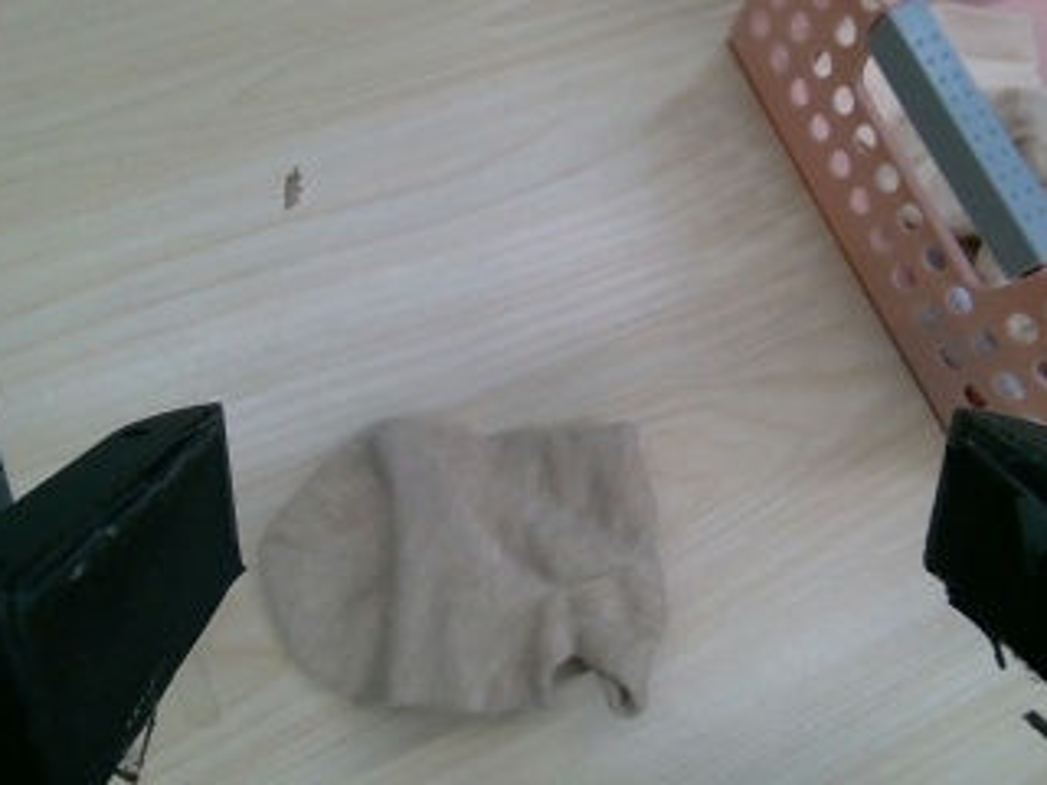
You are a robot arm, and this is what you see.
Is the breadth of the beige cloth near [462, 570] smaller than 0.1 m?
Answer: Yes.
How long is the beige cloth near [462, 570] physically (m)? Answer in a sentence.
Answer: The longest visible dimension of the beige cloth near [462, 570] is 0.121 m.
